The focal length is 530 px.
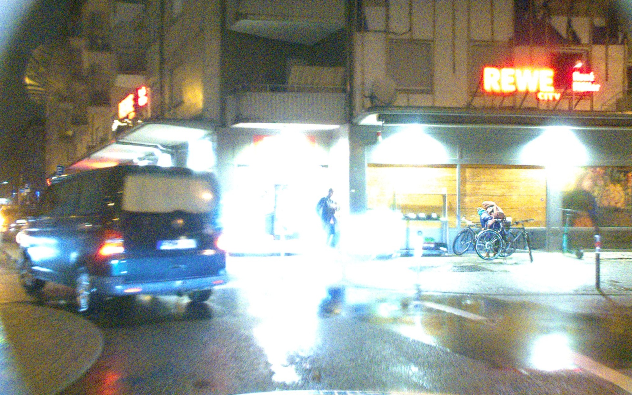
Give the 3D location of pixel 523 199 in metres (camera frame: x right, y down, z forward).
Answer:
(5.82, 0.15, 15.28)

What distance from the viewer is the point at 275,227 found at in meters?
18.0

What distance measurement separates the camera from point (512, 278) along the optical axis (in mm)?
10325

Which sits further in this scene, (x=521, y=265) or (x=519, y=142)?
(x=519, y=142)

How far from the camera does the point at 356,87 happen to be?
14.8 metres

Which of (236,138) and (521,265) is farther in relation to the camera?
(236,138)

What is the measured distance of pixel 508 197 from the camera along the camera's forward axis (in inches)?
600

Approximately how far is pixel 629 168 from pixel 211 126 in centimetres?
1233

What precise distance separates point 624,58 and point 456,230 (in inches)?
282

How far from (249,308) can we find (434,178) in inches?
250

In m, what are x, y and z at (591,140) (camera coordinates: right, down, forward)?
(7.90, -1.50, 15.55)

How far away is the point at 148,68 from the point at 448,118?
502 inches

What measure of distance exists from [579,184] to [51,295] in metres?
13.9

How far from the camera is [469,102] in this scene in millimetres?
14649

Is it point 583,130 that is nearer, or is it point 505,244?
point 505,244

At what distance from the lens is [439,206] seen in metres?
15.0

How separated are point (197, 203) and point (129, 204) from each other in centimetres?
89

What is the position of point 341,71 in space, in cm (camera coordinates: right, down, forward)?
(58, -328, 1491)

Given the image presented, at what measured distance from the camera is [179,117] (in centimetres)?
1719

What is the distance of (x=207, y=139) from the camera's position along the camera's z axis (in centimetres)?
1593

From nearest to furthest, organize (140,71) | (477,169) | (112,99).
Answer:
(477,169) → (140,71) → (112,99)

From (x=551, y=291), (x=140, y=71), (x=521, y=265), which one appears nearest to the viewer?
(x=551, y=291)

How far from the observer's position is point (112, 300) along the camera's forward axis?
21.6ft
